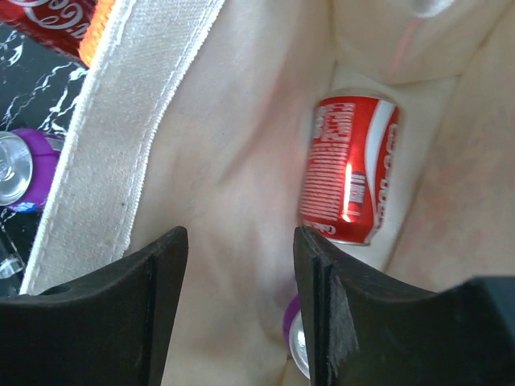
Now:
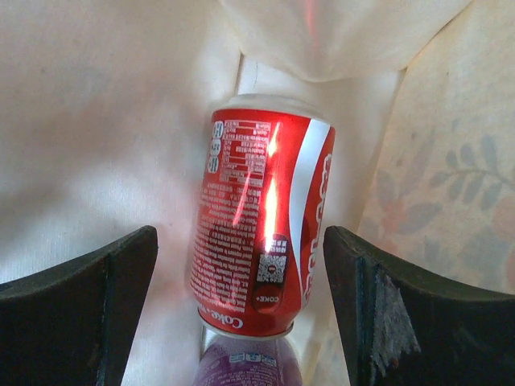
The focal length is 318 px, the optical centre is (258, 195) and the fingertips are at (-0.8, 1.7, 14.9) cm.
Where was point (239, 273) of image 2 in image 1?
[333, 195]
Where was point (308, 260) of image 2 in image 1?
[379, 193]
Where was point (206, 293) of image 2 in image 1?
[311, 211]
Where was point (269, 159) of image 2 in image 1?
[352, 125]
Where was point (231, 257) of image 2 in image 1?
[328, 186]
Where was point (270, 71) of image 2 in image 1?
[358, 75]
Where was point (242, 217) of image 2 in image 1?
[335, 160]
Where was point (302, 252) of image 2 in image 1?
[375, 186]
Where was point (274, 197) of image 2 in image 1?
[355, 147]
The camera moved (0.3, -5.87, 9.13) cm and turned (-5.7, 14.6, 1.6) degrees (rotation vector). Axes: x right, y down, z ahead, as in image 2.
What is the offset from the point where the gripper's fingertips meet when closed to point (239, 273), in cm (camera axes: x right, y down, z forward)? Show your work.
Same point in image 1: (333, 195)
Lens distortion: small
With the camera's turn undone = (333, 195) rotated by (5.7, -14.6, -1.6) degrees = (250, 163)
Parallax in y = 163 - 273 = -110 px
Pixels from centre = 163 - 195 = -32 px
Depth = (focal length * move down - pixels from centre * move ahead) / parallax = (318 * (-5.87) - (-32) * 9.13) / (-110) = (-1866.66 - (-292.16)) / (-110) = -1574.5 / (-110) = 14.3 cm
Right of the camera = (x - centre x) * depth / focal length = (239 - 258) * 14.3 / 318 = -0.9 cm
Down from the camera = (y - centre y) * depth / focal length = (273 - 195) * 14.3 / 318 = 3.5 cm
From the fingertips = (right, down, depth) - fingertips = (-0.9, 3.5, 14.3) - (-0.8, 1.7, 14.9) = (-0.1, 1.8, -0.6) cm
Between the fingers? yes
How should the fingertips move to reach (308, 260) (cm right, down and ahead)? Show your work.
Same point in image 1: (379, 193)
Lens distortion: small
With the camera's turn undone = (379, 193) rotated by (5.7, -14.6, -1.6) degrees = (293, 160)
Parallax in y = 160 - 260 = -100 px
Pixels from centre = 160 - 195 = -35 px
Depth = (focal length * move down - pixels from centre * move ahead) / parallax = (318 * (-5.87) - (-35) * 9.13) / (-100) = (-1866.66 - (-319.55)) / (-100) = -1547.11 / (-100) = 15.5 cm
Right of the camera = (x - centre x) * depth / focal length = (308 - 258) * 15.5 / 318 = 2.4 cm
Down from the camera = (y - centre y) * depth / focal length = (260 - 195) * 15.5 / 318 = 3.2 cm
From the fingertips = (right, down, depth) - fingertips = (2.4, 3.2, 15.5) - (-0.8, 1.7, 14.9) = (3.2, 1.5, 0.6) cm
Between the fingers? maybe
